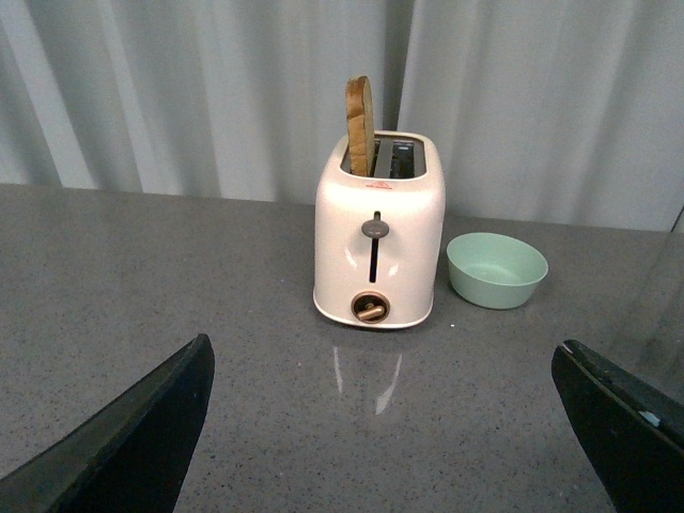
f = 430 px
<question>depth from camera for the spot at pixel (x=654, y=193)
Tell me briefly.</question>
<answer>From the lens, the spot at pixel (x=654, y=193) is about 65.2cm away.</answer>
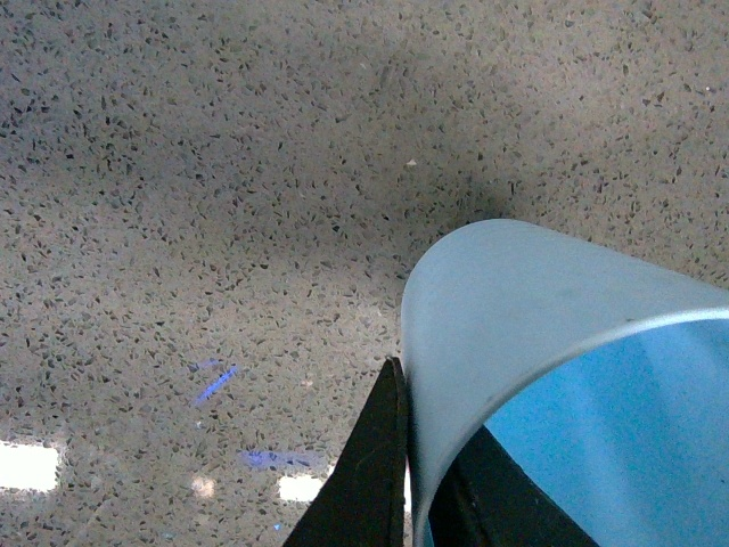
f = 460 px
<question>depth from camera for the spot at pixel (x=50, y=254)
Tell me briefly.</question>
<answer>From the lens, the spot at pixel (x=50, y=254) is about 15.3cm away.</answer>
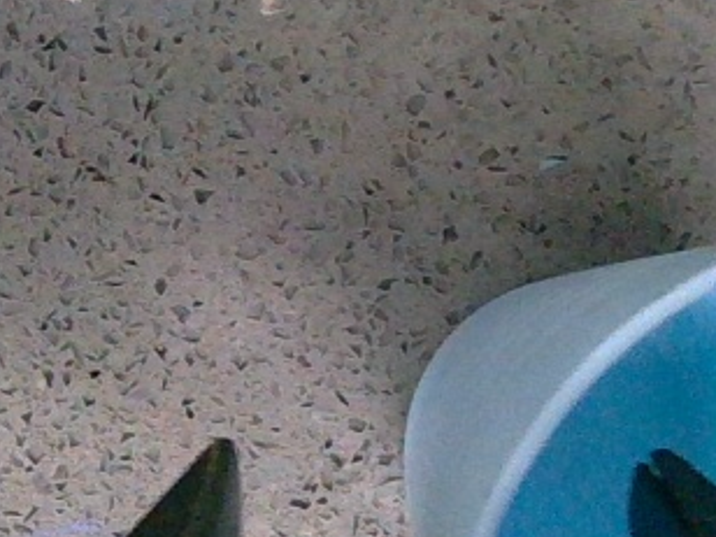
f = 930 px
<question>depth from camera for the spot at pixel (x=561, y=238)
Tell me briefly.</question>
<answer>From the lens, the spot at pixel (x=561, y=238) is about 15.9cm away.</answer>
